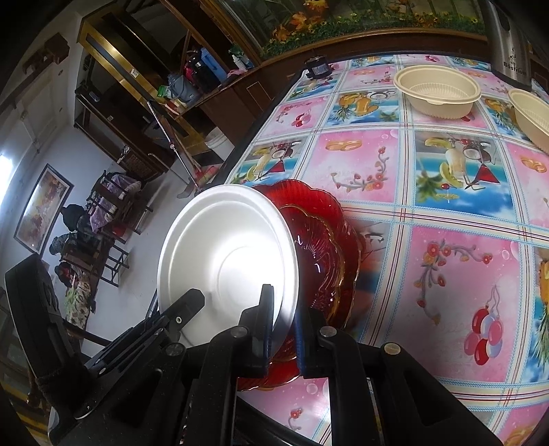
What's the 3D distance the spot at column 306, row 327 to the spot at column 346, row 242? Answer in centimeters. Answer in JSON.

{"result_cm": 9.0}

What's the 3D distance the spot at column 171, row 110 to the spot at column 398, row 91? Answer in centimeters. Answer in JSON.

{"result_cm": 202.8}

What's the 3D distance the spot at column 417, row 109 to the spot at column 105, row 293? Answer in centimeters. Answer in JSON.

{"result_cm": 396.9}

What depth does the camera see the spot at column 306, row 327 at? Answer in centimeters. Answer in JSON.

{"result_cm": 8.3}

Figure out whether the spot at column 417, row 109 or the spot at column 389, row 312 is nearer the camera. Answer in JSON.

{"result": "spot at column 389, row 312"}

distance camera the spot at column 346, row 242
Answer in centimeters. Answer in JSON.

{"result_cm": 15.7}

